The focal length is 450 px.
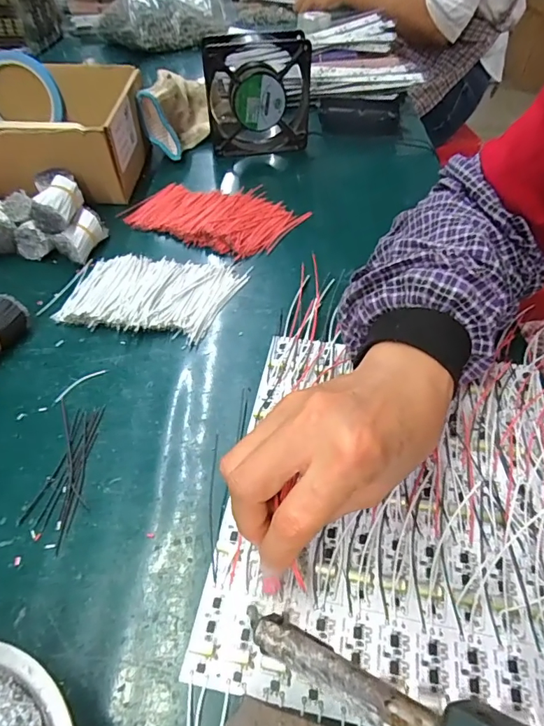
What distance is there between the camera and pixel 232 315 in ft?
1.239

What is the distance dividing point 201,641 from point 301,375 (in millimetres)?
176

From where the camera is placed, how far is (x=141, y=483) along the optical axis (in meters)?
0.278

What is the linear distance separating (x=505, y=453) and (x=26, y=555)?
0.290m

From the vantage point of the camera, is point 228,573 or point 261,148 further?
point 261,148

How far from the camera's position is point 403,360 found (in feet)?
0.817

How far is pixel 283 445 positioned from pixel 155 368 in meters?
0.170

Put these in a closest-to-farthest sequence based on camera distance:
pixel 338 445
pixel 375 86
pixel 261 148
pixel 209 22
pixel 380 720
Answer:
pixel 380 720 → pixel 338 445 → pixel 261 148 → pixel 375 86 → pixel 209 22

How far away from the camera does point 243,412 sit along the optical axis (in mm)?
314

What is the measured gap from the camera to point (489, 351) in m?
0.275

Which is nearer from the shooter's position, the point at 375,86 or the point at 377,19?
the point at 375,86

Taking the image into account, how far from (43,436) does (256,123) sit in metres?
0.432

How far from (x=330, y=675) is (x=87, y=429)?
0.219 meters

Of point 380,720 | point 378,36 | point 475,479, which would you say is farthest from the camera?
point 378,36

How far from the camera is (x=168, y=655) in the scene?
0.217 metres

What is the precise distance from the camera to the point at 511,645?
21.6cm

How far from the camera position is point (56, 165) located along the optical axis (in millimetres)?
463

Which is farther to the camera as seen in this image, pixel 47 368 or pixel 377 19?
pixel 377 19

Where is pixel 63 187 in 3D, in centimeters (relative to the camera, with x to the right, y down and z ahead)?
(-19.3, -16.3, 41.6)

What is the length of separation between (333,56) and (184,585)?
78.8cm

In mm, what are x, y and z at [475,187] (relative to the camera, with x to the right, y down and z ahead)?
(146, -126, 322)

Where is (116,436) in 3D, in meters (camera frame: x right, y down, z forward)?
(-0.105, 0.049, 0.302)

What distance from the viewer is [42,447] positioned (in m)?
0.297
